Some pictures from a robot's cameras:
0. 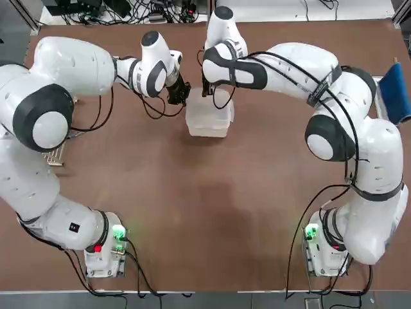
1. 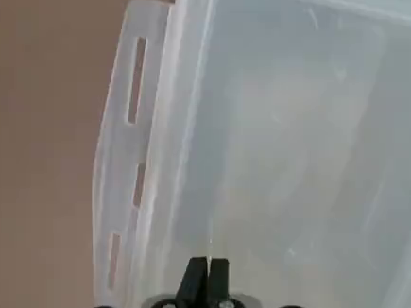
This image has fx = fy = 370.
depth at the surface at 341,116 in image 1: 266 millimeters.
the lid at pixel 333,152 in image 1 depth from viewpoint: 277 millimeters.
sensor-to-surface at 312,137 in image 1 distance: 273 millimeters.
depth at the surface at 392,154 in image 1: 278 millimeters.
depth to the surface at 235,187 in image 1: 288 millimeters.
